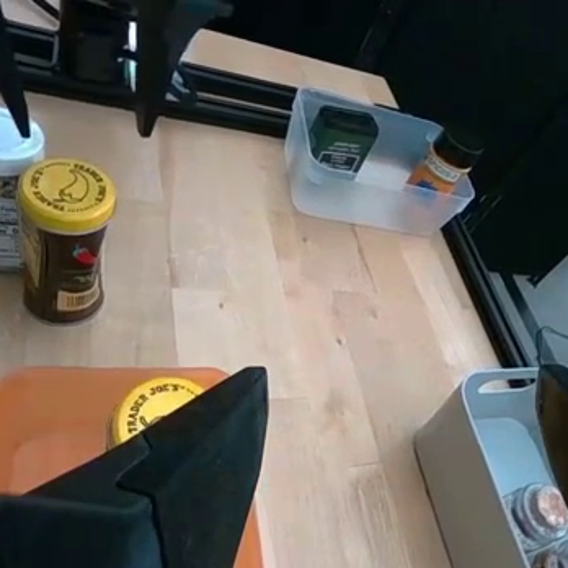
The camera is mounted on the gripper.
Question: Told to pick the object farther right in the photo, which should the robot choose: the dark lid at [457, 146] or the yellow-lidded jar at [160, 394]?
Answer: the dark lid

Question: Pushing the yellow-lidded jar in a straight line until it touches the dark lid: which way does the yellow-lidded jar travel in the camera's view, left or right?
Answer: right

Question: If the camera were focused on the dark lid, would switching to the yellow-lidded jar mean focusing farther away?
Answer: no

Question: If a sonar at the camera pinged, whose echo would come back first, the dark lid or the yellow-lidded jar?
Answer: the yellow-lidded jar

